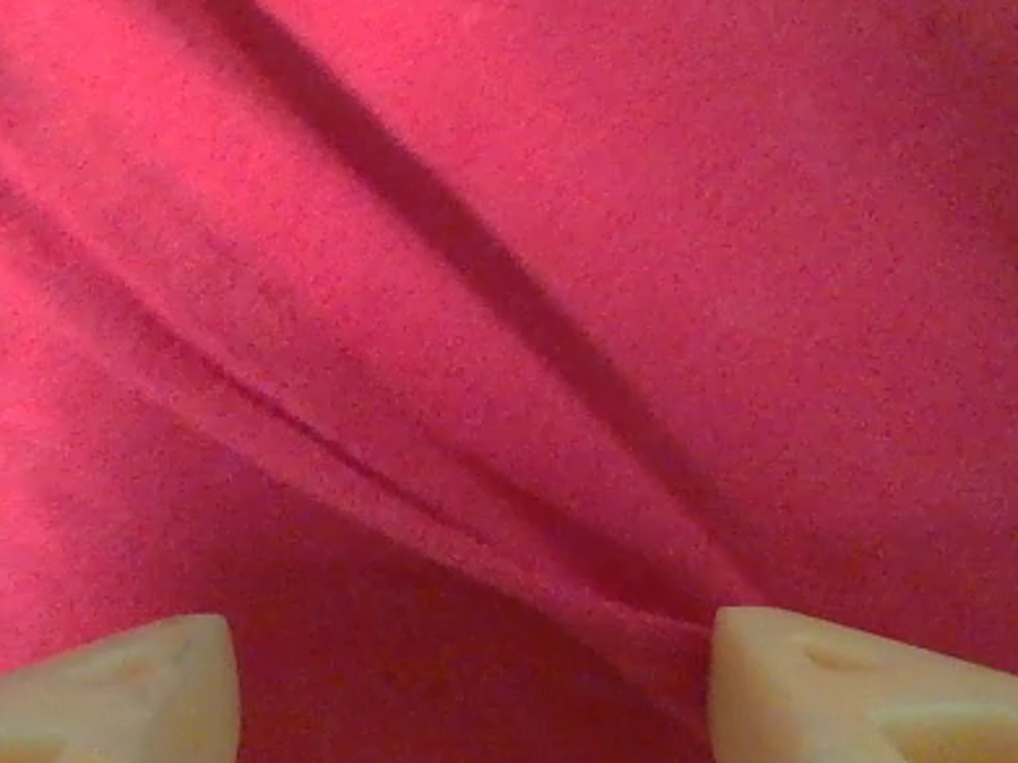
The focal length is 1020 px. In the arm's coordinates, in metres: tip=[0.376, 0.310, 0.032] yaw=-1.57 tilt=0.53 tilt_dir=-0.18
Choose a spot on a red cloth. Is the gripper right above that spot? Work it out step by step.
Red cloth: at (459, 170)
Going straight down, the gripper lands at: (464, 630)
Error right in the picture ≈ 0.000 m
Error up in the picture ≈ 0.047 m
Picture right, in the arm's axes = (cos(yaw), sin(yaw)) = (cos(-1.57), sin(-1.57)) = (0.001, -1.000)
Picture up, in the arm's axes = (-sin(yaw), cos(yaw)) = (1.000, 0.001)
Move = error right × picture right + error up × picture up = 0.000 × (0.001, -1.000) + 0.047 × (1.000, 0.001) = (0.047, 0.000) m
Target = tip + move = (0.376, 0.310) + (0.047, 0.000) = (0.423, 0.310) m
Length of the move = √(0.047² + 0.000²) = 0.047 m
Lined up (within 0.02 m)? 0.047 ≥ 0.02, so no
